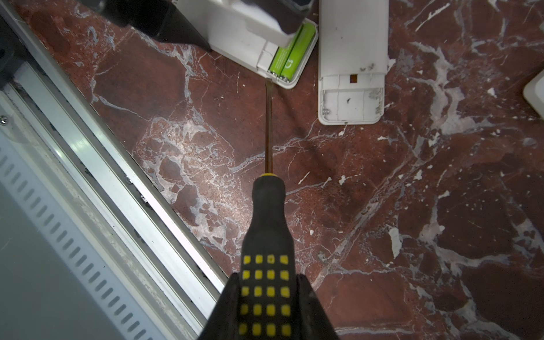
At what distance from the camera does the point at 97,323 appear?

21.3 centimetres

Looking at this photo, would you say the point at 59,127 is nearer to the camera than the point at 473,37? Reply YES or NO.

NO

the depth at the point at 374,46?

16.2 centimetres

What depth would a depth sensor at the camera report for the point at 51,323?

21.7 centimetres

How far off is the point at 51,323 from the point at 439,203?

43.4 centimetres

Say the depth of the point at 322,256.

19.5 centimetres

